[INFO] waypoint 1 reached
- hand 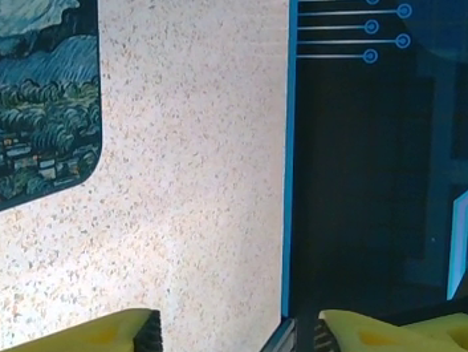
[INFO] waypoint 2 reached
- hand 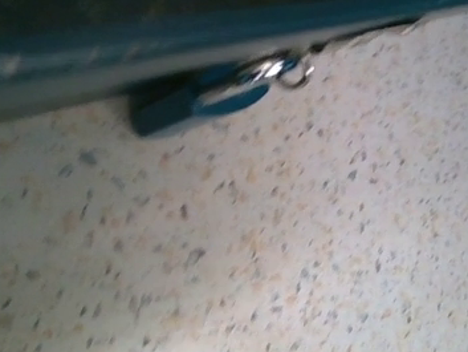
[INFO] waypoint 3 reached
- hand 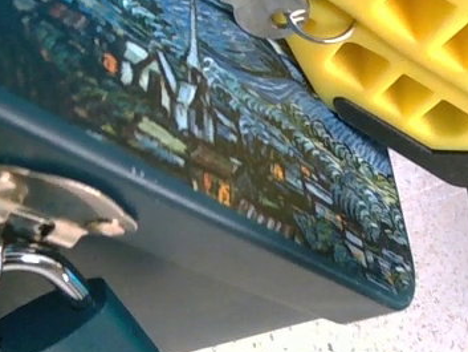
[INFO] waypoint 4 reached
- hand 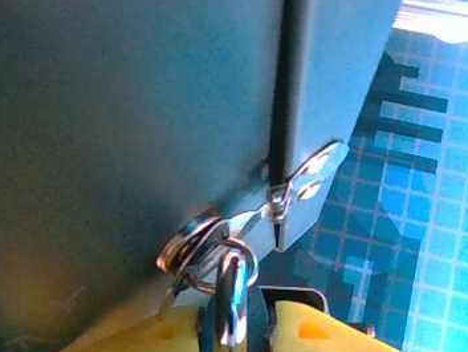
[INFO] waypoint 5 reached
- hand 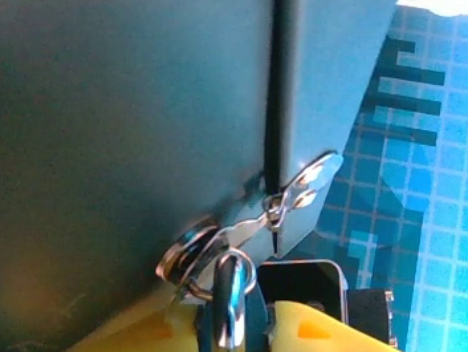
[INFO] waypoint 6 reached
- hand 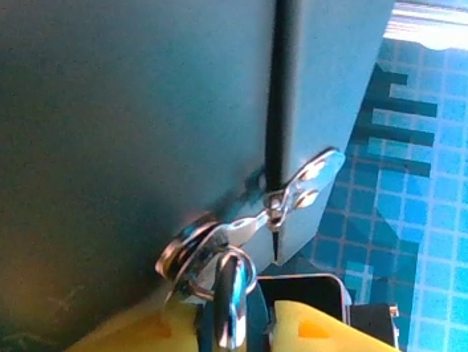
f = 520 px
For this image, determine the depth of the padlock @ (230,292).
7.3 centimetres

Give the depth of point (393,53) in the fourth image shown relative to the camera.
72.0 centimetres

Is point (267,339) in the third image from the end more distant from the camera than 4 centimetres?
yep

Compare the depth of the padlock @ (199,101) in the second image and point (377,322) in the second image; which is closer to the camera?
the padlock @ (199,101) in the second image

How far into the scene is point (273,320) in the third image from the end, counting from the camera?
8.4 centimetres

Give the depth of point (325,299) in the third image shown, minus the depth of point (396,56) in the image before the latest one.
-61.5 centimetres

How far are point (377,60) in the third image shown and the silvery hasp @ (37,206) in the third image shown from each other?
7.2 centimetres

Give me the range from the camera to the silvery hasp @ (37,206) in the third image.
6.4 centimetres

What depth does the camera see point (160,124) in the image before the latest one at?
6.6 centimetres

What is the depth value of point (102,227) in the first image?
31.1 centimetres

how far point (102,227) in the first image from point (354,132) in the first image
44.9 centimetres

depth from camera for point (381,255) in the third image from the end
66.7 centimetres

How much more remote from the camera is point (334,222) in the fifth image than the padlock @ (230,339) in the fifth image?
60.9 centimetres

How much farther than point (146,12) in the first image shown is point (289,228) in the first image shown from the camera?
38.1 centimetres

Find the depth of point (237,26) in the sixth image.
6.3 centimetres

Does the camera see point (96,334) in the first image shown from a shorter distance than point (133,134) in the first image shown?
yep

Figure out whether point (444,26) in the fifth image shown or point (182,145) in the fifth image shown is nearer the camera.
point (182,145) in the fifth image shown

